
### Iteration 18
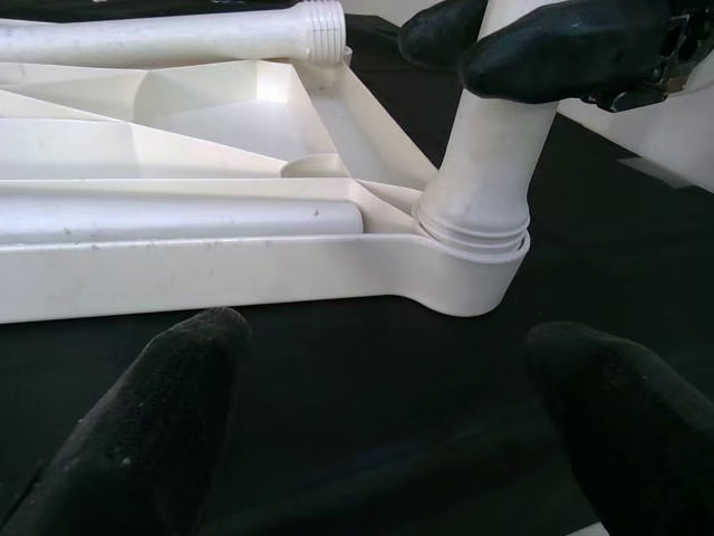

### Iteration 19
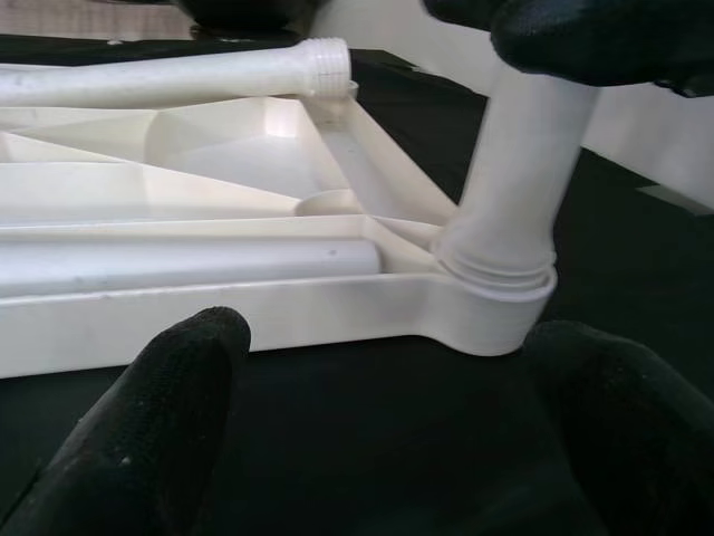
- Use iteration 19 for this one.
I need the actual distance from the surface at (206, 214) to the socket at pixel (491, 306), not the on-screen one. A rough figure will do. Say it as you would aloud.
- Fifteen centimetres
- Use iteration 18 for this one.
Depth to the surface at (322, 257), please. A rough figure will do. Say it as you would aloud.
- Twenty centimetres
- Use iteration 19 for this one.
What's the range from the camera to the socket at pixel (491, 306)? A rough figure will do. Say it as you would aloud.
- Nineteen centimetres
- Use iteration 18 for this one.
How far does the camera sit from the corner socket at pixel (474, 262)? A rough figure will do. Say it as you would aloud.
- Twenty centimetres
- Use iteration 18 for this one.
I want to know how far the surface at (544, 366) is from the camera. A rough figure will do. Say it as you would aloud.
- Nine centimetres
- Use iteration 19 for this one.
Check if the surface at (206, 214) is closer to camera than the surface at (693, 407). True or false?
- False
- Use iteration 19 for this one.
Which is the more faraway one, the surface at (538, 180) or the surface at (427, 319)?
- The surface at (427, 319)
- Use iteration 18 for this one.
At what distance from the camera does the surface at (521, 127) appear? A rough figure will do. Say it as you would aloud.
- Seventeen centimetres
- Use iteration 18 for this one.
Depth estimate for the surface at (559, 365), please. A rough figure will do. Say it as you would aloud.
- Nine centimetres
